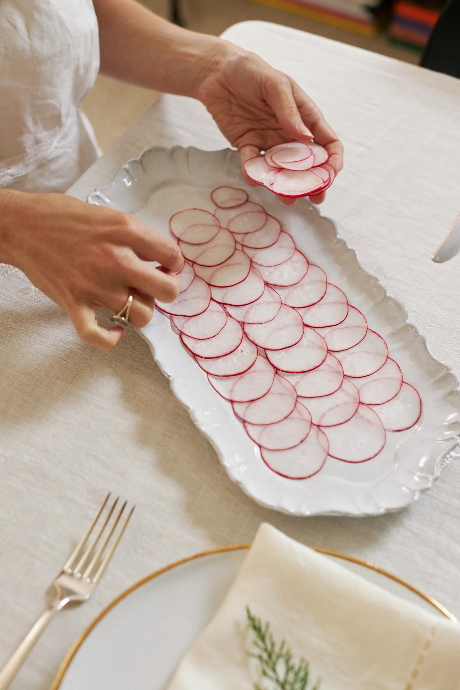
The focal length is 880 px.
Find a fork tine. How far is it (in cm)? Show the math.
Position in the image: (84, 538)
Opposite edges: (65, 570), (110, 492)
Size in the image = √((110 − 65)² + (570 − 492)²) = 90 px
True size ≈ 4.9 cm
Depth = focal length × true size ÷ size in the image = 880 × 4.9 ÷ 90 = 47.9 cm
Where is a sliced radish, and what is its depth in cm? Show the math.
Position in the image: (282, 430)
Opposite edges: (252, 439), (311, 421)
Size in the image = √((311 − 252)² + (439 − 421)²) = 62 px
True size ≈ 3.6 cm
Depth = focal length × true size ÷ size in the image = 880 × 3.6 ÷ 62 = 51.1 cm
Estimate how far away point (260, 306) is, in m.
0.573
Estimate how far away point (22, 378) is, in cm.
54.3
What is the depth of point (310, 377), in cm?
53.8
